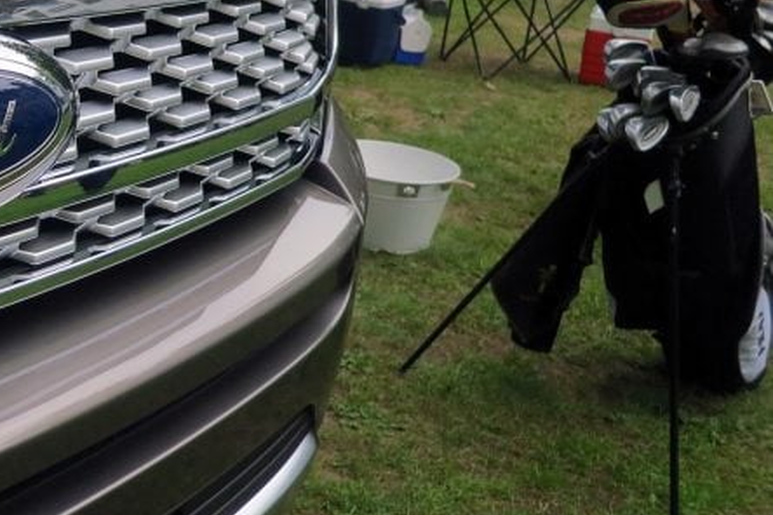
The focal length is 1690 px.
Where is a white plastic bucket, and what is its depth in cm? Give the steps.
Pixel: (404, 195)
Edge pixels: (397, 253), (410, 147)
Apparent span = sqrt((410 - 397)**2 + (253 - 147)**2) = 107 px
Actual span ~ 30.7 cm
Distance = focal length * actual span / apparent span = 1690 * 30.7 / 107 = 484.9 cm
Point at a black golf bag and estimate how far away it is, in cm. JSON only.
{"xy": [667, 218], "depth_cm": 390.1}
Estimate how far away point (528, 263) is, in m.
4.058
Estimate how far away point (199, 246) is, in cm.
298.8
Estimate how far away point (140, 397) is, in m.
2.736
